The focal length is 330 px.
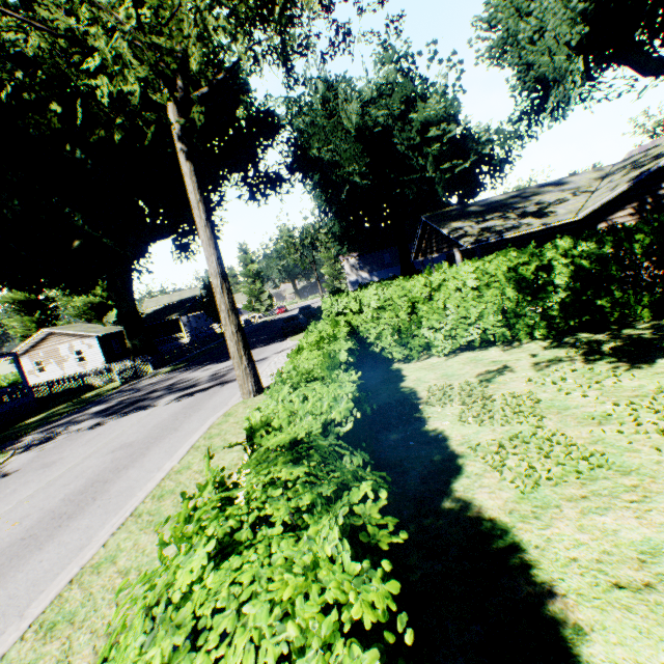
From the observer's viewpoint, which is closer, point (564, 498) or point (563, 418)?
point (564, 498)

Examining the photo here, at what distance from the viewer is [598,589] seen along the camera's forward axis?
10.5 feet

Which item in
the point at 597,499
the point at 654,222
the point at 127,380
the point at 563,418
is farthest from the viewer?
the point at 127,380

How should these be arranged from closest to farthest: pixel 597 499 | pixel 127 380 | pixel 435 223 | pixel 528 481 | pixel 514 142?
pixel 597 499 < pixel 528 481 < pixel 435 223 < pixel 127 380 < pixel 514 142

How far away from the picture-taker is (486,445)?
596cm

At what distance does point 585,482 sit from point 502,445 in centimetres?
133

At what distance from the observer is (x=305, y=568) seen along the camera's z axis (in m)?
1.60

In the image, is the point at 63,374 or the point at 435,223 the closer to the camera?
the point at 435,223

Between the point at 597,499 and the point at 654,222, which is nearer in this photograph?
the point at 597,499

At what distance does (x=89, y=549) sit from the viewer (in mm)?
5996

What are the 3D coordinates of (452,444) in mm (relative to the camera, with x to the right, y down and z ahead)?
(2281, 2124, 6266)

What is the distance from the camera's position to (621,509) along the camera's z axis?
400 cm

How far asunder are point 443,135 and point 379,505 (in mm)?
43818

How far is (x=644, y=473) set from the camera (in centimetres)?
444

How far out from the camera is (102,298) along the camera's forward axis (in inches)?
1670

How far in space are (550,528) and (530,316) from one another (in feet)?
26.8

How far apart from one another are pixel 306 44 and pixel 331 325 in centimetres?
1623

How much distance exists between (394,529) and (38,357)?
48166 millimetres

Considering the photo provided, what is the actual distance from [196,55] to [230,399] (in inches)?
457

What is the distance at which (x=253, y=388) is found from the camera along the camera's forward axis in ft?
41.0

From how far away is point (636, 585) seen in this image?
125 inches

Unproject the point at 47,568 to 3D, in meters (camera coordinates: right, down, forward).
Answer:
(-4.95, 4.10, 5.77)

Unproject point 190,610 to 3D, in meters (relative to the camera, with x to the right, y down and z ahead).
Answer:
(-0.72, 1.41, 1.68)
